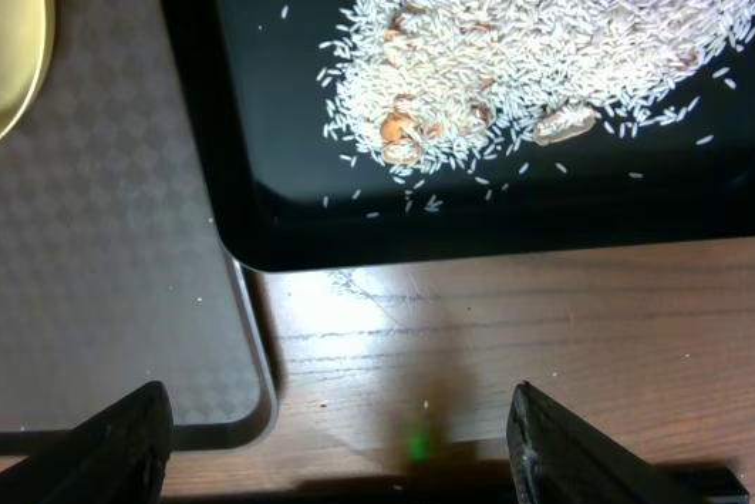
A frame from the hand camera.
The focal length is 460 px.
Measured against the claw, the black tray at x=713, y=191 lies right.
